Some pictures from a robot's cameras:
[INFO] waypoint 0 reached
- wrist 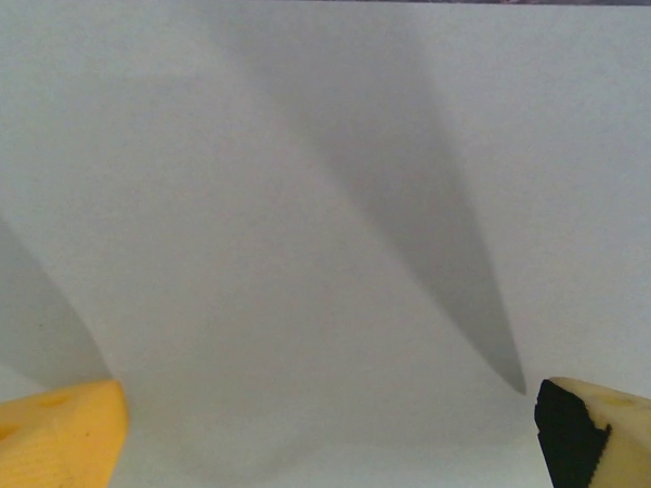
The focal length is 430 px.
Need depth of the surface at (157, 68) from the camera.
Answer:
The depth is 8.7 cm.
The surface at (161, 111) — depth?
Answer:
It's 8.8 cm away.
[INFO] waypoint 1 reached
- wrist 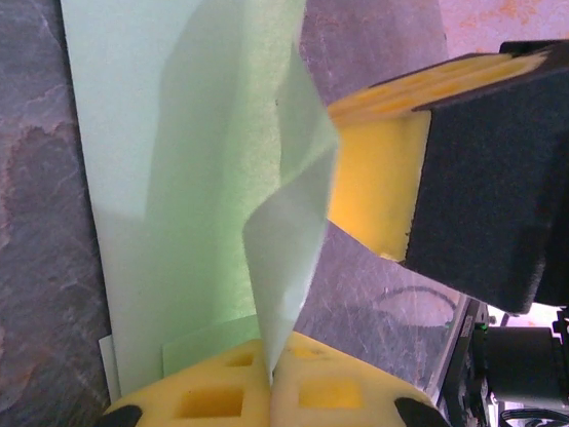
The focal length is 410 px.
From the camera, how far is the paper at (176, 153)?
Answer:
Looks like 10.3 cm.
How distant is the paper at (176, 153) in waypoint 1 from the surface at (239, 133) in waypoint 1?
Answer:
Around 2.9 cm, point to point.
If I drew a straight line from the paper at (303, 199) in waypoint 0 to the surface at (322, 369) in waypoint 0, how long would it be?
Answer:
roughly 3.8 cm
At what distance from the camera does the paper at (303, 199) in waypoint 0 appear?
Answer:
It's about 9.1 cm away.
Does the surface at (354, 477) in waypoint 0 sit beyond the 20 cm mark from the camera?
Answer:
No.
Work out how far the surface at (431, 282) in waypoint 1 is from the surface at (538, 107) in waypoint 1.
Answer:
24.3 cm or so.
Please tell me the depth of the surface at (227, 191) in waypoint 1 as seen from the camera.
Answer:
Approximately 11.8 cm.
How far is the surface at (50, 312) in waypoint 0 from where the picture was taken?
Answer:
9.3 cm or so.
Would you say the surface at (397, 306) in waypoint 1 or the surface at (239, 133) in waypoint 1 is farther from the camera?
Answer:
The surface at (397, 306) in waypoint 1, I'd say.
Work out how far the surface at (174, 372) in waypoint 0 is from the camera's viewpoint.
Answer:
9.5 cm or so.
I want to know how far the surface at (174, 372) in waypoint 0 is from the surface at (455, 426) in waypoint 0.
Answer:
approx 6.5 cm
